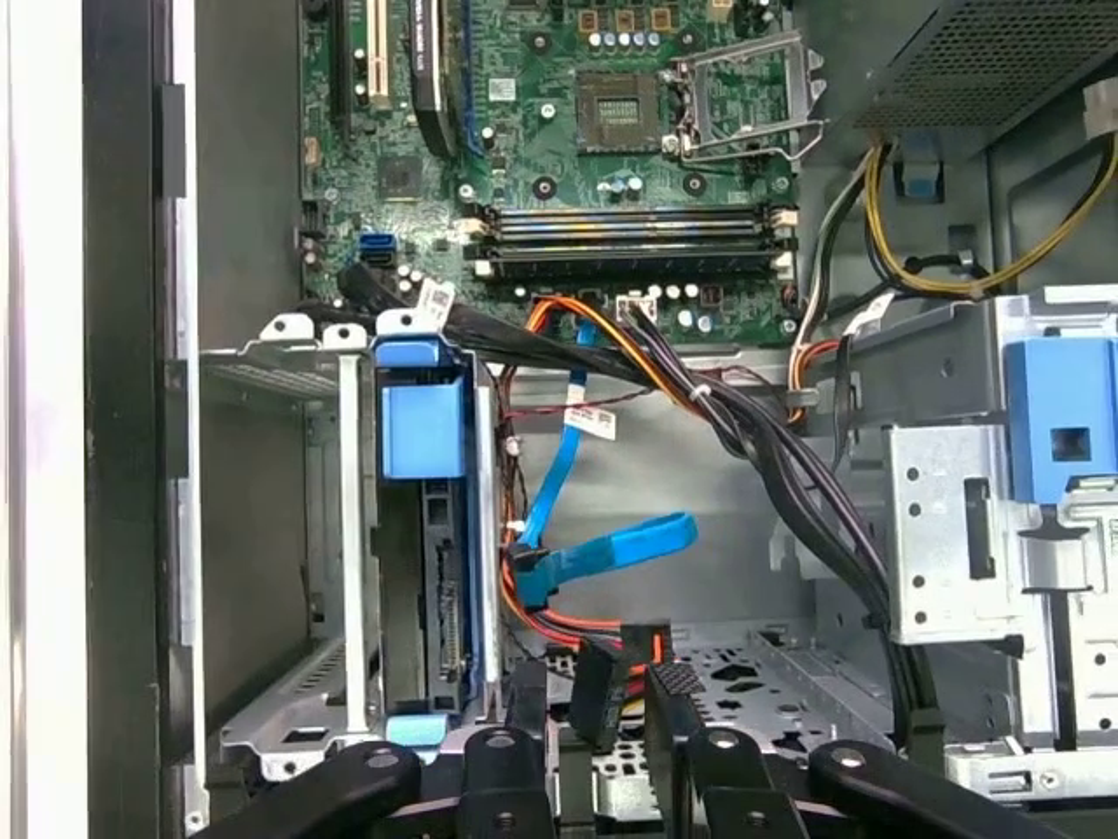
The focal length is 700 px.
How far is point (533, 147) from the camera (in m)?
0.345
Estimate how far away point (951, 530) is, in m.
0.195
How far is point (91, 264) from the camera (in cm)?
18.0
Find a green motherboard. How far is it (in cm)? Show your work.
Position in the image: (561, 104)
Endpoints: (304, 172), (792, 172)
Size in pixels = 792 - 304 = 488 px
True size ~ 24.3 cm
Depth = focal length * true size / size in pixels = 700 * 24.3 / 488 = 34.9 cm
